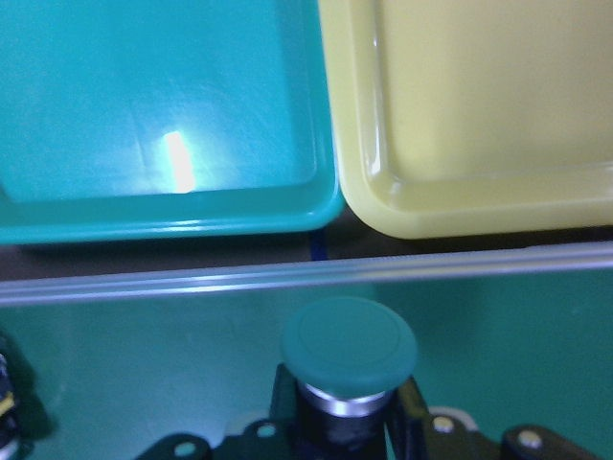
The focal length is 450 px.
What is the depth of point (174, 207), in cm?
26.1
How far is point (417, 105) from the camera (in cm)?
23.3
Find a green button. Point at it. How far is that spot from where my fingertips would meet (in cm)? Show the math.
Where the fingertips would meet: at (341, 390), depth ~ 16.0 cm
Green button: at (348, 347), depth ~ 12.4 cm
Forward = object depth - fingertip depth = 12.4 - 16.0 = -3.6 cm
Right of the fingertips ~ -0.1 cm
Down from the fingertips ~ -2.5 cm
Total distance = sqrt(forward**2 + right**2 + down**2) = sqrt((-3.6)**2 + (-0.1)**2 + (-2.5)**2) = 4.4 cm
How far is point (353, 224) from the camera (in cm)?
26.1
